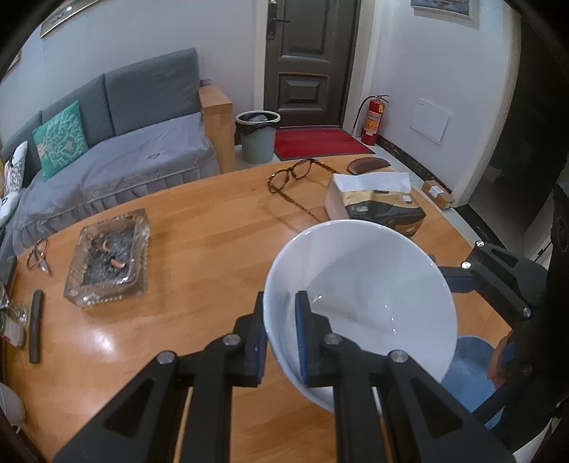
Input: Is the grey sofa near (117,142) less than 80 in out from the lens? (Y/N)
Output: Y
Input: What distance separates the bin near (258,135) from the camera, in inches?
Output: Roughly 46.9 in
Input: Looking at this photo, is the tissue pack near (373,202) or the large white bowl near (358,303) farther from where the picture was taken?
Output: The tissue pack
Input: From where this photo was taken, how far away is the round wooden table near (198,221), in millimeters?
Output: Roughly 354 mm
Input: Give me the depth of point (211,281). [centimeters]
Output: Roughly 28.1 cm
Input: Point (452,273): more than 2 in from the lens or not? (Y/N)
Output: Y
